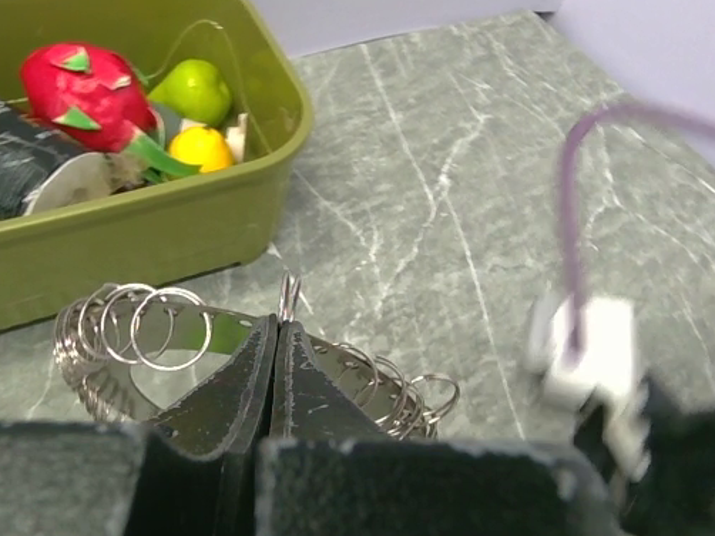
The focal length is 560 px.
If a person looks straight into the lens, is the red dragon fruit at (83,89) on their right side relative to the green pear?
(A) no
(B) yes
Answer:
B
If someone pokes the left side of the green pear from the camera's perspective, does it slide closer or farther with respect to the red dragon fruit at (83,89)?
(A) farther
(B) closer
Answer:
A
